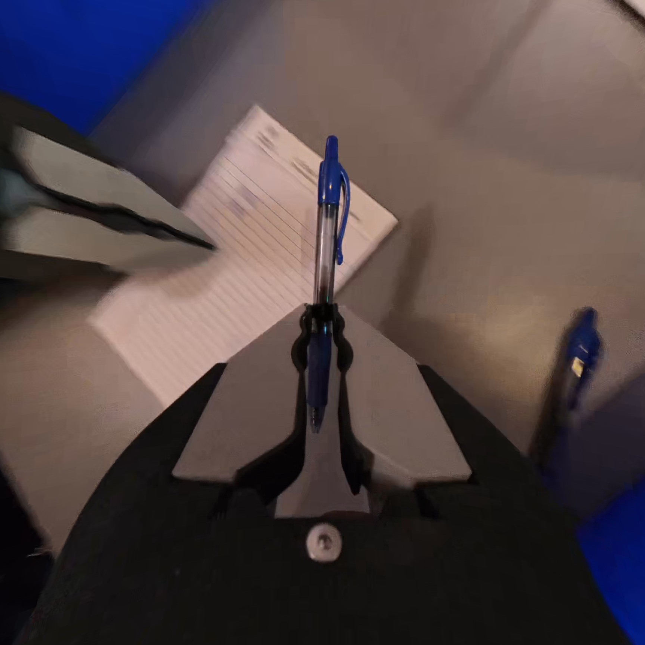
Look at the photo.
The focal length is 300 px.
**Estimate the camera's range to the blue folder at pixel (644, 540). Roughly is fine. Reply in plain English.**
The camera sees the blue folder at pixel (644, 540) at a depth of 5 inches.

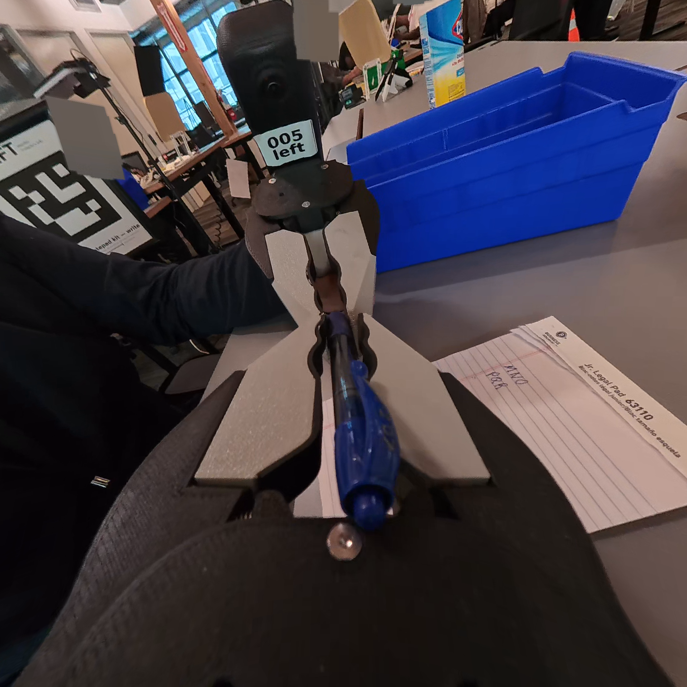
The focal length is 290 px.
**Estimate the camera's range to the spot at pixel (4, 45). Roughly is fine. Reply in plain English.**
The camera sees the spot at pixel (4, 45) at a depth of 118 inches.

